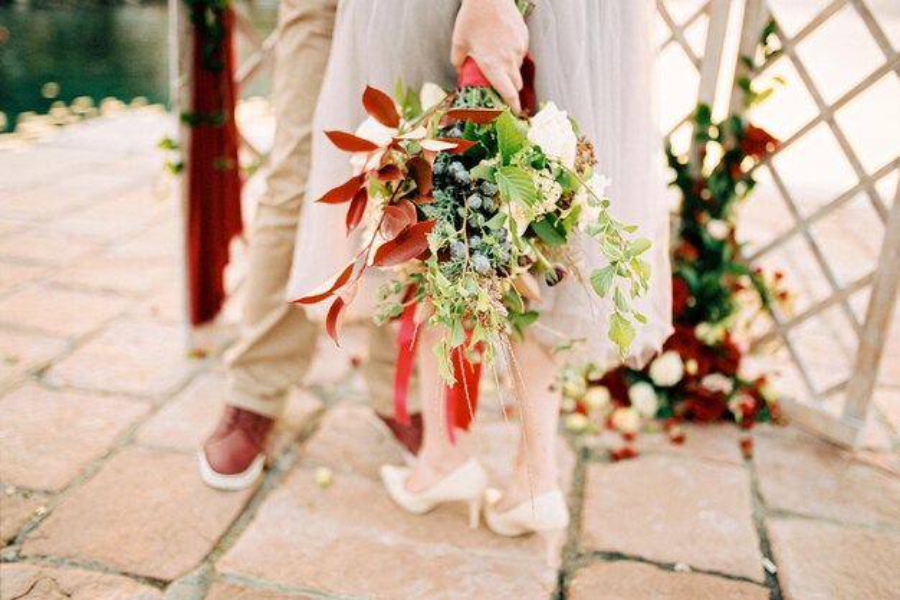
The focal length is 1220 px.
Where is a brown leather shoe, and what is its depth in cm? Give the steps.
Pixel: (235, 449)
Edges: (216, 488), (252, 412)
Span in the image = sqrt((252 - 216)^2 + (488 - 412)^2) = 84 px
True span ≈ 18.4 cm
Distance from the camera = focal length * true span / span in the image = 1220 * 18.4 / 84 = 267.2 cm
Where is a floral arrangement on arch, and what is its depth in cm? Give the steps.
Pixel: (699, 302)
Edges: (634, 453), (772, 26)
Span in the image = sqrt((772 - 634)^2 + (453 - 26)^2) = 449 px
True span ≈ 109.4 cm
Distance from the camera = focal length * true span / span in the image = 1220 * 109.4 / 449 = 297.3 cm
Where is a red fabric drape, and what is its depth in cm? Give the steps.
Pixel: (212, 174)
Edges: (206, 321), (229, 10)
Span in the image = sqrt((229 - 206)^2 + (321 - 10)^2) = 312 px
True span ≈ 77.2 cm
Distance from the camera = focal length * true span / span in the image = 1220 * 77.2 / 312 = 301.9 cm
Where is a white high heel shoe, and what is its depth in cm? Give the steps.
Pixel: (439, 491)
Edges: (386, 488), (483, 491)
Span in the image = sqrt((483 - 386)^2 + (491 - 488)^2) = 97 px
True span ≈ 20.3 cm
Distance from the camera = focal length * true span / span in the image = 1220 * 20.3 / 97 = 255.3 cm
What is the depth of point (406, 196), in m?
2.16
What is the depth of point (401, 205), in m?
2.12
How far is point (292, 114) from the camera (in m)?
2.59
